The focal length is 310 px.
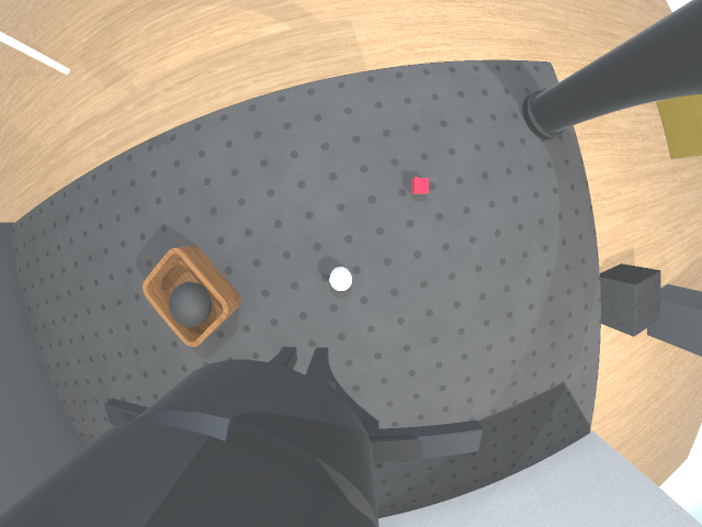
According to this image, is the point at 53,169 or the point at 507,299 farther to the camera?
the point at 53,169

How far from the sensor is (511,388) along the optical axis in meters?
0.49

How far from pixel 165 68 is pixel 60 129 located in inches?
34.34

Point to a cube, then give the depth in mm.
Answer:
[419, 186], 420 mm

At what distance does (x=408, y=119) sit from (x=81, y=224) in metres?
0.61

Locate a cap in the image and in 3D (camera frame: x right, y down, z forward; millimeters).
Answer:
(340, 278), at (-14, 20, 423)

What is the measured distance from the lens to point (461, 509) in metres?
0.48

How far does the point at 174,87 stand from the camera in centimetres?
125.2

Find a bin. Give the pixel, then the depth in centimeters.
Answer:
(181, 272), 43.6 centimeters

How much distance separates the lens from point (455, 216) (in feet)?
1.47

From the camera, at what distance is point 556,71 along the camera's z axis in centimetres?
132.6

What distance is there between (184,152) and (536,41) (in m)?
2.04

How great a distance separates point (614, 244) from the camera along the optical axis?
1.46 meters

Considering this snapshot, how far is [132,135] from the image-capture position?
1267mm

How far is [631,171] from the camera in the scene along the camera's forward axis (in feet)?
4.65

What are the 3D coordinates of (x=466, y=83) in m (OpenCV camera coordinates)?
(0.191, -0.296, 0.425)

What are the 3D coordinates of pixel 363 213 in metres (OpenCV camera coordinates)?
(0.018, -0.072, 0.442)

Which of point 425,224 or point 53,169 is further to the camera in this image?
point 53,169

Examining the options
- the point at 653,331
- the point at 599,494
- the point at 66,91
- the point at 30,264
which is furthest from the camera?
the point at 653,331

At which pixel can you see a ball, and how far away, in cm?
[190, 304], 38.0 cm

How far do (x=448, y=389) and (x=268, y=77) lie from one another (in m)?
1.49
